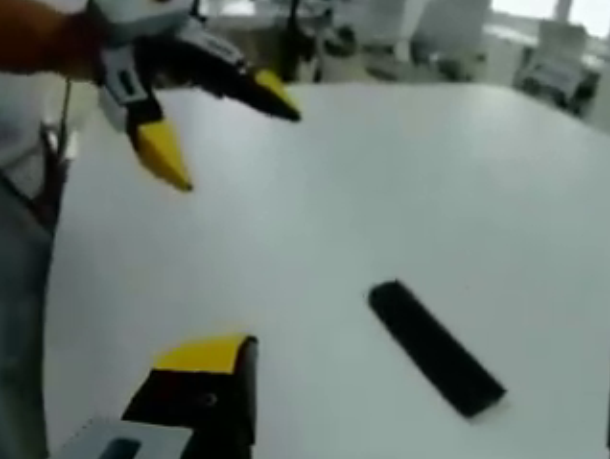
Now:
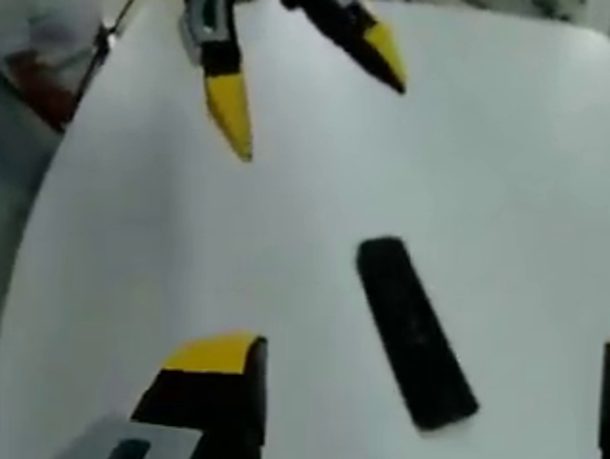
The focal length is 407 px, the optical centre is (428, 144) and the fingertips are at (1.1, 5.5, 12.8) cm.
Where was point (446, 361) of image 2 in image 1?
[468, 363]
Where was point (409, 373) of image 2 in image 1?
[437, 374]
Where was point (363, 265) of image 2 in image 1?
[375, 304]
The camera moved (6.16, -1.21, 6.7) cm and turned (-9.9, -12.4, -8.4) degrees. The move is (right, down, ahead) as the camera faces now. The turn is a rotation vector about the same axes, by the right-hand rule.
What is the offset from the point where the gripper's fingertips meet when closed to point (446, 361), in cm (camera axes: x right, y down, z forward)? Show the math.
Same point in image 1: (468, 363)
Lens distortion: large, but it has little effect on this depth
With the camera's turn undone = (468, 363) rotated by (9.9, 12.4, 8.4) degrees = (527, 295)
Shift in x = 527 - 446 = 81 px
Pixels from centre = 527 - 428 = 99 px
Depth = (focal length * move right - pixels from centre * move ahead) / shift = (407 * 6.16 - 99 * 6.7) / 81 = (2507.12 - 663.3) / 81 = 1843.82 / 81 = 22.8 cm
Right of the camera: about 1.1 cm
Down from the camera: about 13.6 cm
Offset = (right, down, depth) - fingertips = (1.1, 13.6, 22.8) - (1.1, 5.5, 12.8) = (0.0, 8.1, 10.0) cm
Between the fingers? no
